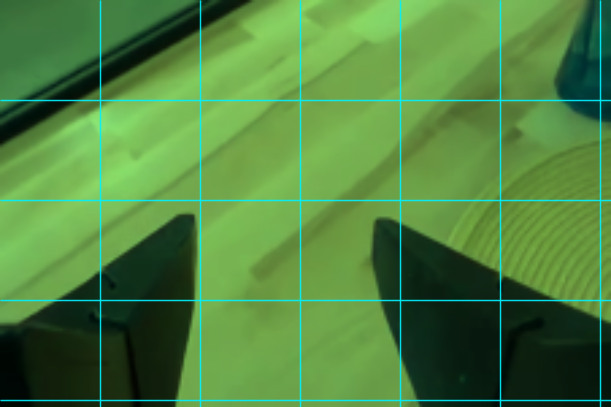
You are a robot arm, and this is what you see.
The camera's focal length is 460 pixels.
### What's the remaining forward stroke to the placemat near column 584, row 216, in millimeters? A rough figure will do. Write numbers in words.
One hundred sixty-seven millimetres

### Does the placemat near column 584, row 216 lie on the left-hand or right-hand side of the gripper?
Right

